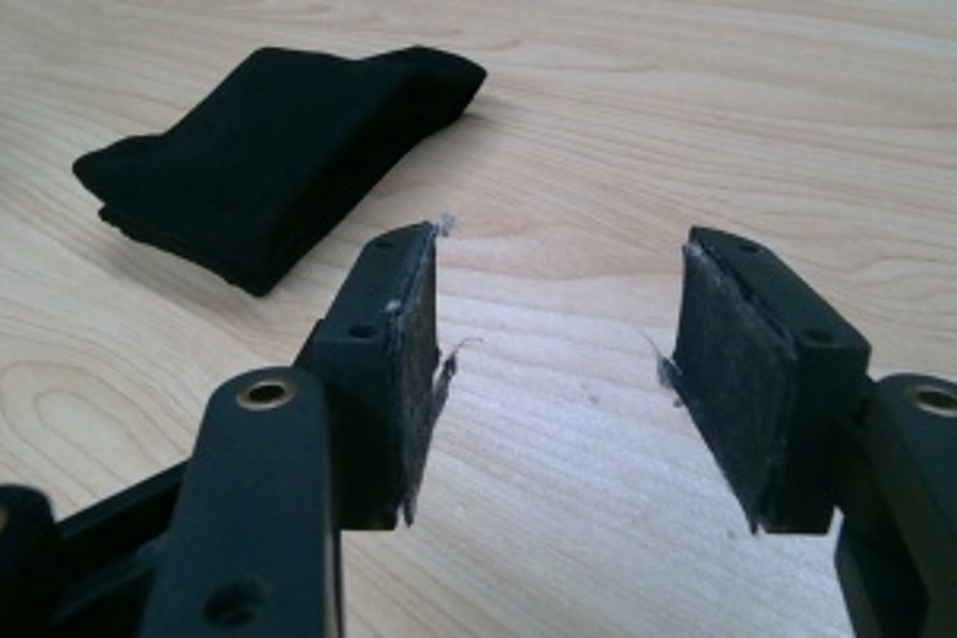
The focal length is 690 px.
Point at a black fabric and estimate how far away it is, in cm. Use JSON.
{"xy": [232, 187], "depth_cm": 21.6}
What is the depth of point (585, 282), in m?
0.207
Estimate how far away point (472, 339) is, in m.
0.199
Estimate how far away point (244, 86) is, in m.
0.256
